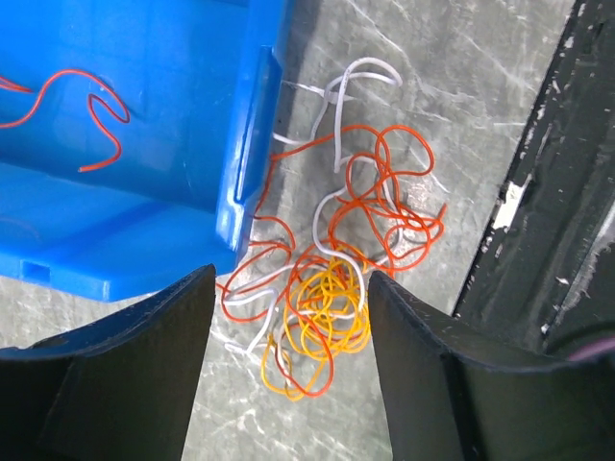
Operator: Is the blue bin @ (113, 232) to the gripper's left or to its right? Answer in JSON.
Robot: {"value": "left"}
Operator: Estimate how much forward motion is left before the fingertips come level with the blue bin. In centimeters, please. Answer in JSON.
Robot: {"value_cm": 3.8}
